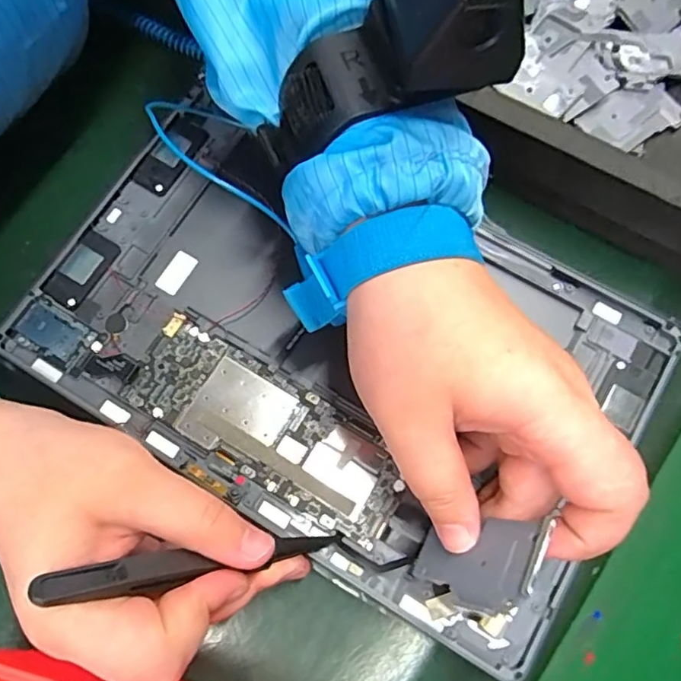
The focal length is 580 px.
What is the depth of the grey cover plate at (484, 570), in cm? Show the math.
Opposite edges: (411, 570), (546, 553)
Physical span ≈ 4.6 cm
Span in pixels = √((546 − 411)² + (570 − 553)²) = 136 px
Distance from the camera = focal length × physical span / span in pixels = 580 × 4.6 / 136 = 19.6 cm
